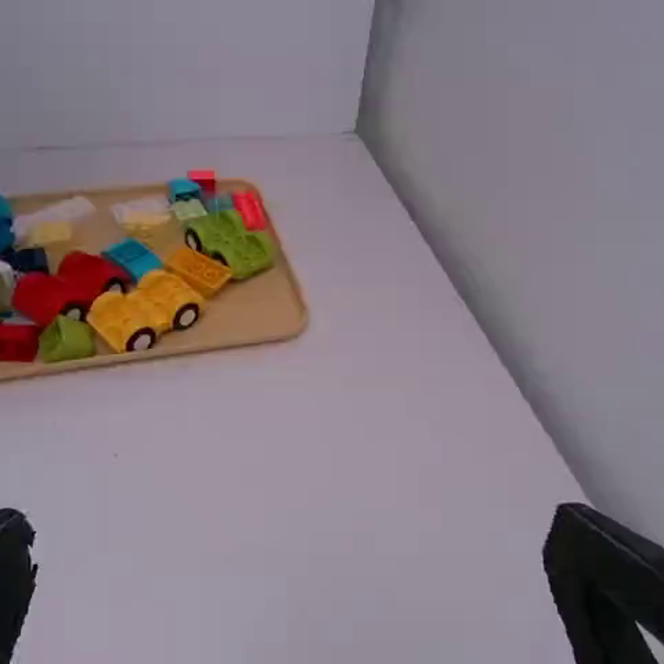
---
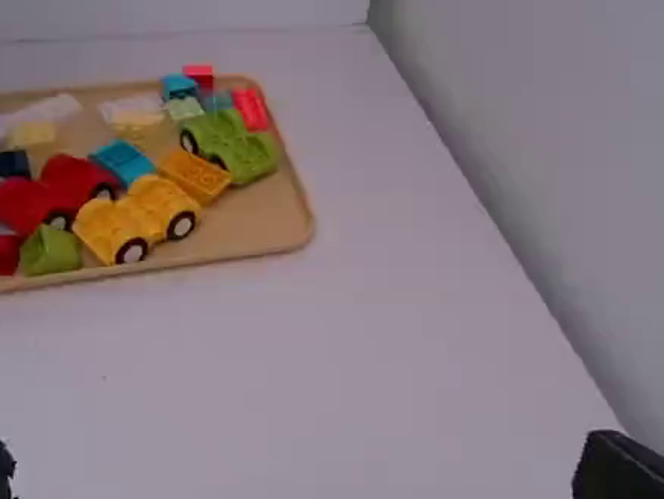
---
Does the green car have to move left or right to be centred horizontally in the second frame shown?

Right.

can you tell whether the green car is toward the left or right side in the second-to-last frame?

Left.

